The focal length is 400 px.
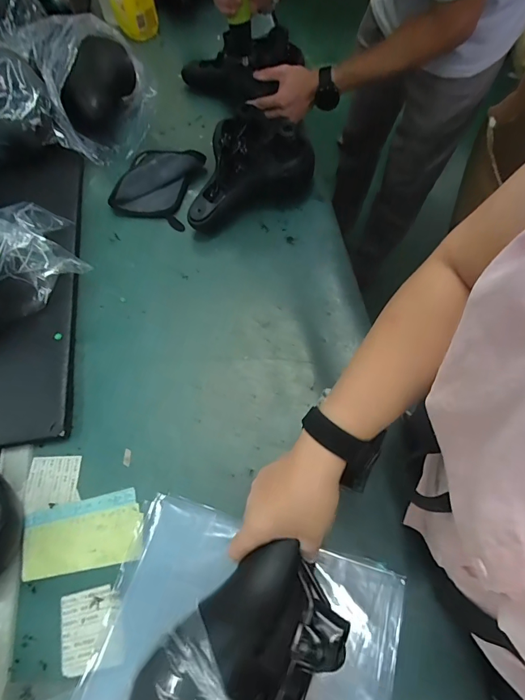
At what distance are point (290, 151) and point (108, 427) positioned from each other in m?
0.516

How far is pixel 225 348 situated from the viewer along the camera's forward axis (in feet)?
1.947

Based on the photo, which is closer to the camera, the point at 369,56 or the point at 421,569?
the point at 421,569

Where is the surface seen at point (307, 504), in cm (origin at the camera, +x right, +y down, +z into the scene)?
(3.9, 13.2, 34.4)

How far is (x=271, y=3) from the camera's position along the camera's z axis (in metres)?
0.716

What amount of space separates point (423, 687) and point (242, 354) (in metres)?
0.431

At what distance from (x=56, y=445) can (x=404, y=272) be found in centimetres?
113.7

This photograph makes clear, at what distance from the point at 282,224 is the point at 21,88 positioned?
49.0 cm

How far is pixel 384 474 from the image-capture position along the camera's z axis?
1.573 feet

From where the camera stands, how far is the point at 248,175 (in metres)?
0.654

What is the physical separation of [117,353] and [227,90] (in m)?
0.586

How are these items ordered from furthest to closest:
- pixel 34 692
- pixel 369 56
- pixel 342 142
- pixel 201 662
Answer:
pixel 342 142 → pixel 369 56 → pixel 34 692 → pixel 201 662

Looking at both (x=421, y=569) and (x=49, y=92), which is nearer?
(x=421, y=569)

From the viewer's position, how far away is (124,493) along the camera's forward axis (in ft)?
1.665

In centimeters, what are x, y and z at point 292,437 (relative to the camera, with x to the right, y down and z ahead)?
(4.0, 11.6, 53.4)

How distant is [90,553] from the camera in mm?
478

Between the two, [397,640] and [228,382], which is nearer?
[397,640]

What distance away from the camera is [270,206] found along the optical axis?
27.09 inches

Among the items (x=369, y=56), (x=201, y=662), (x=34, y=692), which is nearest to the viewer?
(x=201, y=662)

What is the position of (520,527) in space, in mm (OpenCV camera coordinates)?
(128, 88, 198)

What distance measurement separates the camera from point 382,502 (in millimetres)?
476

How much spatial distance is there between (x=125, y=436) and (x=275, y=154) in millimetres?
498

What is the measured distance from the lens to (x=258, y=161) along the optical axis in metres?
0.648
